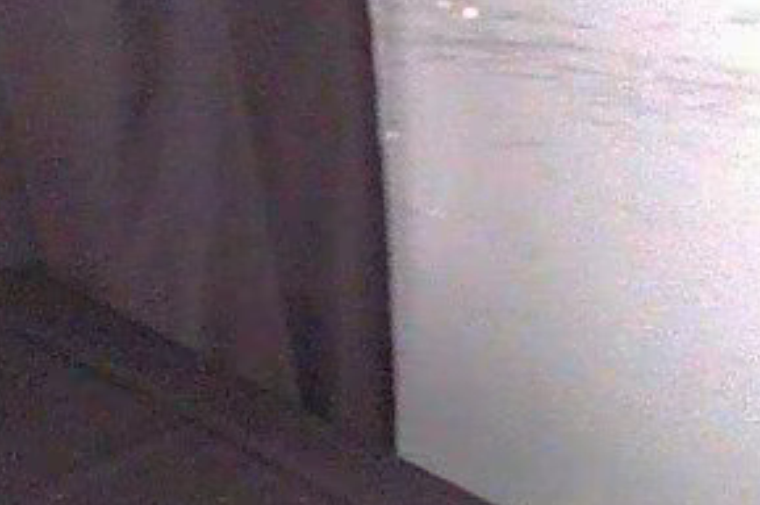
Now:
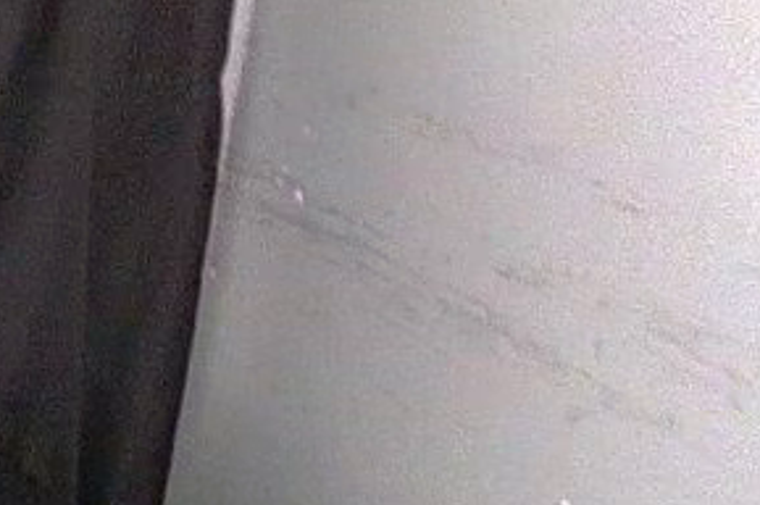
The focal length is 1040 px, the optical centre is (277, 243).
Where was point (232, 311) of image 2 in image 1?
[423, 169]
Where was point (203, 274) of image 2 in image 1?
[382, 136]
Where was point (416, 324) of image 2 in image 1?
[642, 117]
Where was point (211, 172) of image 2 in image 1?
[363, 16]
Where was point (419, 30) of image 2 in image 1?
out of view
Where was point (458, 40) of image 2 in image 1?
out of view
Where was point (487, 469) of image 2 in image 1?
out of view
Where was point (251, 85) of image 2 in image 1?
out of view
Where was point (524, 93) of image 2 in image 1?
out of view
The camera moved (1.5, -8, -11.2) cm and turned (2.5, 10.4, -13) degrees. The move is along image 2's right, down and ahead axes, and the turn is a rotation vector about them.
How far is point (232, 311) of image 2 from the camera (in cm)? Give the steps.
Same point in image 1: (423, 169)
Lens distortion: small
Corrected for the turn = (423, 169) rotated by (-2.5, -10.4, 13) degrees = (242, 228)
Parallax in y = 228 - 311 = -83 px
Pixels from centre = 228 - 243 = -15 px
Depth = (focal length * move down - pixels from centre * move ahead) / parallax = (1040 * (-8) - (-15) * (-11.2)) / (-83) = (-8320 - 168) / (-83) = -8488 / (-83) = 102.3 cm
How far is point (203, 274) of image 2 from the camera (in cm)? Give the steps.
Same point in image 1: (382, 136)
Lens distortion: small
Corrected for the turn = (382, 136) rotated by (-2.5, -10.4, 13) degrees = (210, 187)
Parallax in y = 187 - 274 = -87 px
Pixels from centre = 187 - 243 = -56 px
Depth = (focal length * move down - pixels from centre * move ahead) / parallax = (1040 * (-8) - (-56) * (-11.2)) / (-87) = (-8320 - 627.2) / (-87) = -8947.2 / (-87) = 102.8 cm
